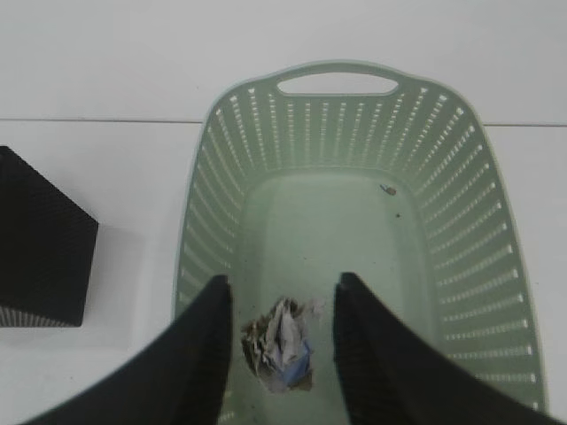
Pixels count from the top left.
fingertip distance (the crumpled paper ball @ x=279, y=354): 15 cm.
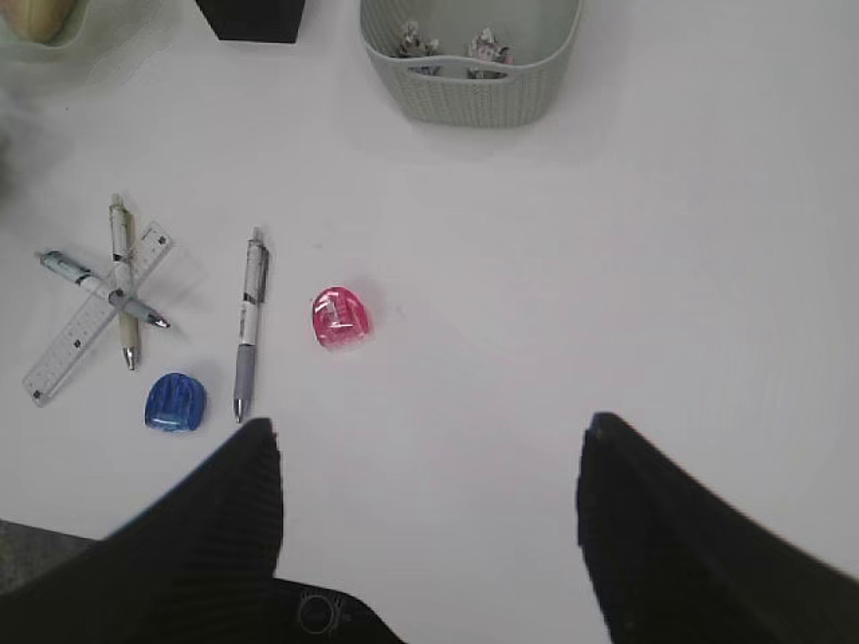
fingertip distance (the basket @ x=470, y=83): 37 cm.
